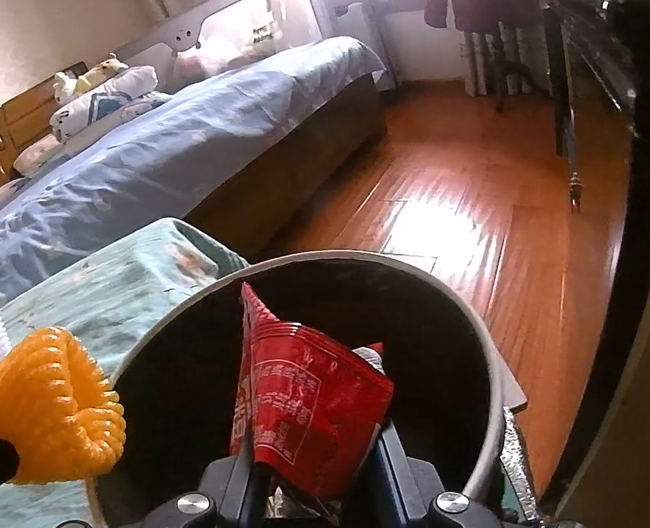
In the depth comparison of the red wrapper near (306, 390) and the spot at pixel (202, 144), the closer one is the red wrapper near (306, 390).
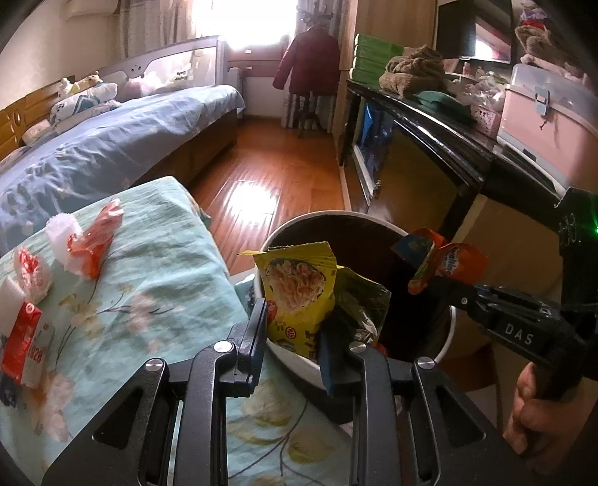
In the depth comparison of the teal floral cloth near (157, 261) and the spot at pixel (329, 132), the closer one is the teal floral cloth near (157, 261).
